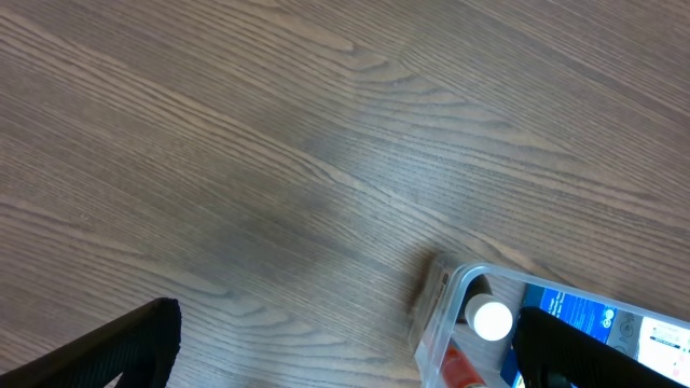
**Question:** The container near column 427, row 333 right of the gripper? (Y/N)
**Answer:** Y.

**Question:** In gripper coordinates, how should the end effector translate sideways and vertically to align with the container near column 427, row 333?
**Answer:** 7.0 cm to the right, 16.6 cm down.

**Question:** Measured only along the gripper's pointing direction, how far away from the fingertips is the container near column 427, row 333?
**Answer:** 14.6 cm.

